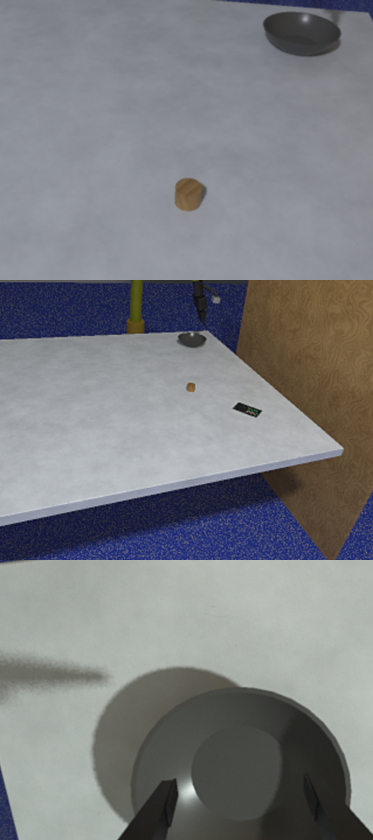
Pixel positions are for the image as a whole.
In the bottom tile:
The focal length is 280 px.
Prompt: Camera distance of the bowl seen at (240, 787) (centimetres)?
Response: About 19.8 cm

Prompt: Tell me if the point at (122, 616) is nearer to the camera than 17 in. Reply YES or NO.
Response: YES

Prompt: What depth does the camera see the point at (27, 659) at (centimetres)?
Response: About 21.8 cm

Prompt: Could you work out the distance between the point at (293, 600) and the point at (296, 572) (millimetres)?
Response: About 17 mm

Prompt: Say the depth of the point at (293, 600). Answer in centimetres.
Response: About 17.4 cm

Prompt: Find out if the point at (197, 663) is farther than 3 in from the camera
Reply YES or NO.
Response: YES

